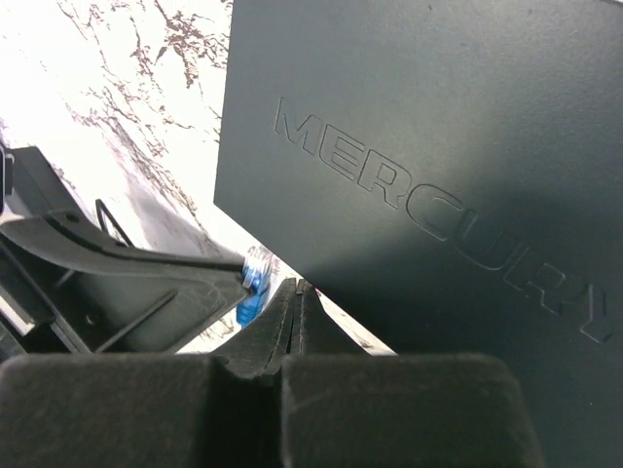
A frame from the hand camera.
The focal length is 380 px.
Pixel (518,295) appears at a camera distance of 8.7 cm.
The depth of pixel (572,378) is 8.5 cm.
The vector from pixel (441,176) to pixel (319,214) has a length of 4.1 cm.
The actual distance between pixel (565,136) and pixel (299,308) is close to 7.5 cm.
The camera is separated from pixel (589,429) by 8.7 cm.
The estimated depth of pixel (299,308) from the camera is 11.0 cm.
